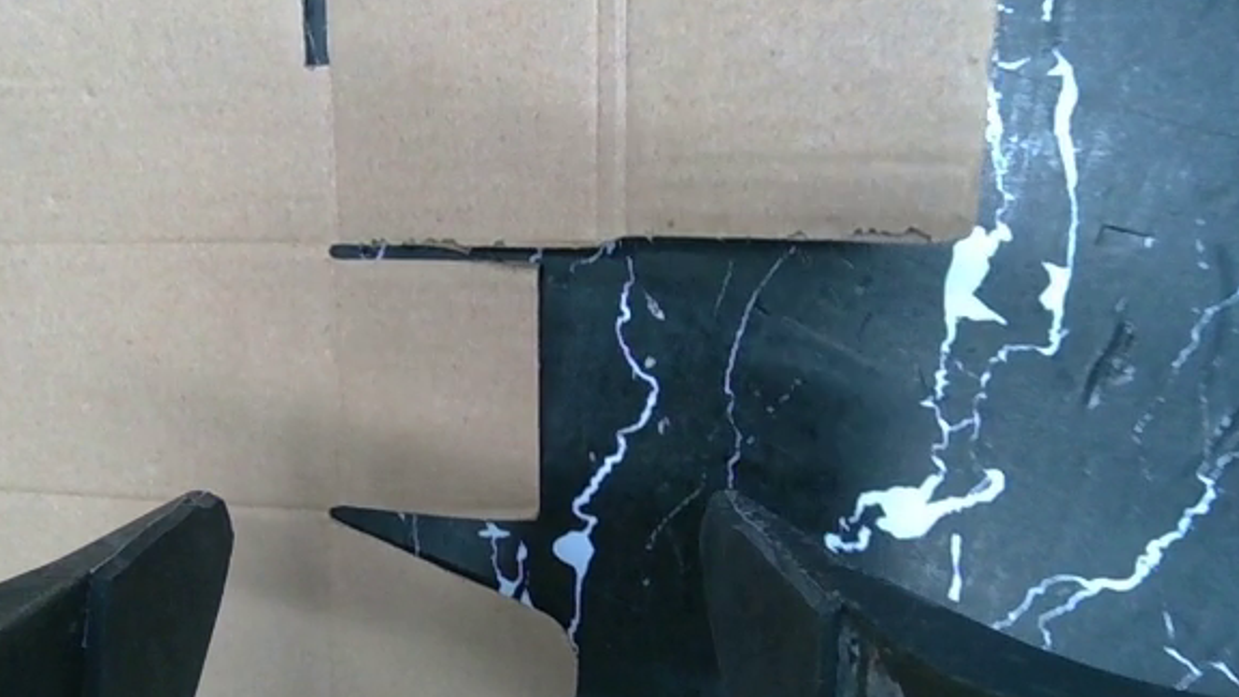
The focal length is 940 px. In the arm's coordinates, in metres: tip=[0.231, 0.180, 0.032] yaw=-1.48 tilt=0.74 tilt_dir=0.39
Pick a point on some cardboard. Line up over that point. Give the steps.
Cardboard: at (1, 115)
Going straight down, the gripper lands at: (490, 482)
Error right in the picture ≈ -0.093 m
Error up in the picture ≈ 0.067 m
Picture right, in the arm's axes = (cos(yaw), sin(yaw)) = (cos(-1.48), sin(-1.48)) = (0.091, -0.996)
Picture up, in the arm's axes = (-sin(yaw), cos(yaw)) = (0.996, 0.091)
Move = error right × picture right + error up × picture up = -0.093 × (0.091, -0.996) + 0.067 × (0.996, 0.091) = (0.058, 0.099) m
Target = tip + move = (0.231, 0.180) + (0.058, 0.099) = (0.289, 0.279) m
Distance to move = √(0.058² + 0.099²) = 0.115 m
Lined up before the move (within 0.02 m)? 0.115 ≥ 0.02, so no
